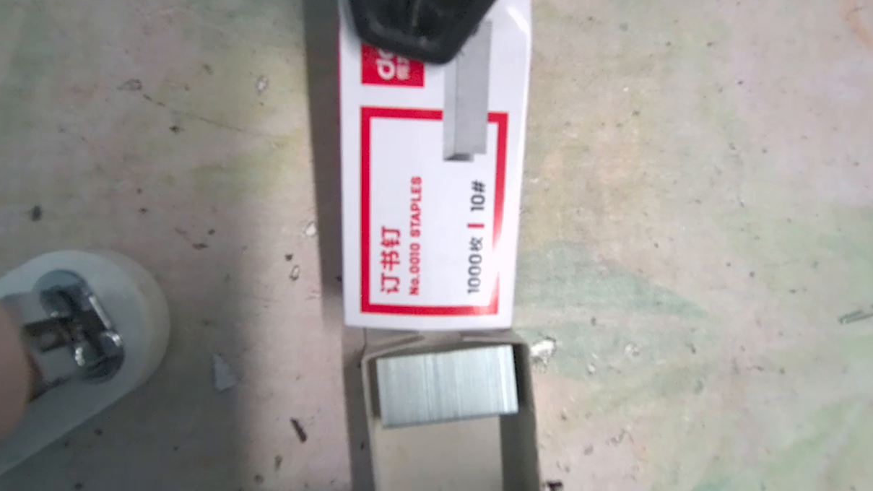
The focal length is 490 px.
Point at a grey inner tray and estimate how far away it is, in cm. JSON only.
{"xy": [440, 461], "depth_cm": 8.7}
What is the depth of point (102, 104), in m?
0.09
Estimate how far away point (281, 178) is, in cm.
9.6
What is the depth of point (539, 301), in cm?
10.0
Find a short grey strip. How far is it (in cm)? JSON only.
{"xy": [467, 94], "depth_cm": 8.0}
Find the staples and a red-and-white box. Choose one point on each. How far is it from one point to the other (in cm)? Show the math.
Staples: at (447, 390), depth ≈ 8.3 cm
Red-and-white box: at (432, 227), depth ≈ 8.3 cm
Gap across the image ≈ 2.6 cm
Depth gap = 8.3 - 8.3 = 0.0 cm
Total distance = √(gap across the image² + depth gap²) = √(2.6² + 0.0²) = 2.6 cm
